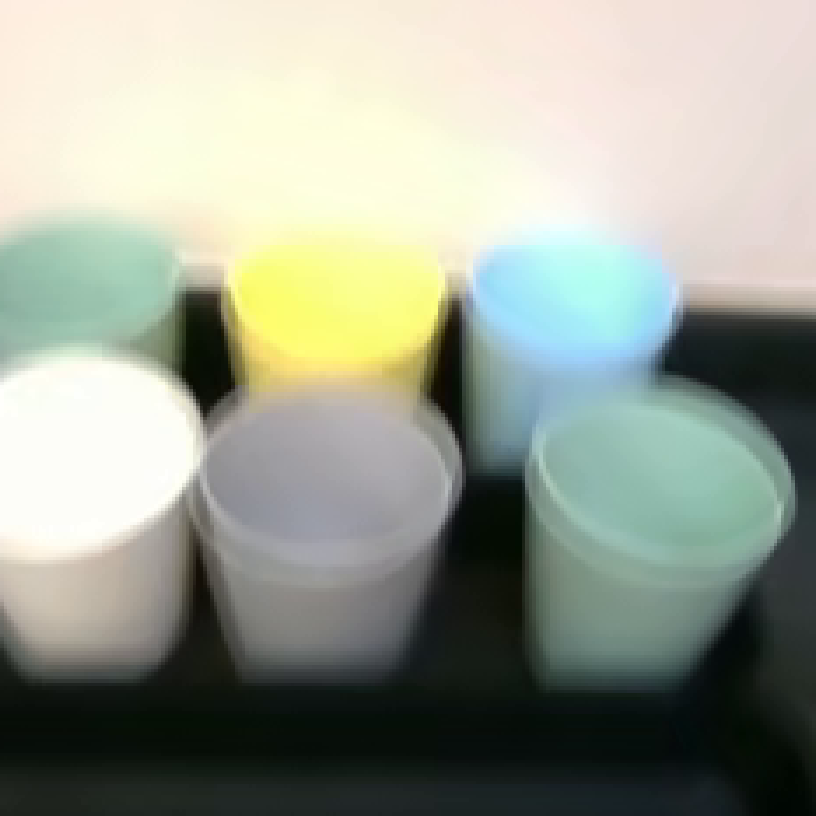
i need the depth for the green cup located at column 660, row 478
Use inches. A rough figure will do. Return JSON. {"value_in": 15}
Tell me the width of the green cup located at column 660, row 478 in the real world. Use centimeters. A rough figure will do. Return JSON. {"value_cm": 8}
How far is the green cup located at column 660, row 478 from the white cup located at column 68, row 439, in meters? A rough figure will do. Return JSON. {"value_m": 0.20}
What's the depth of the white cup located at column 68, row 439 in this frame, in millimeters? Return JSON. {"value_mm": 361}
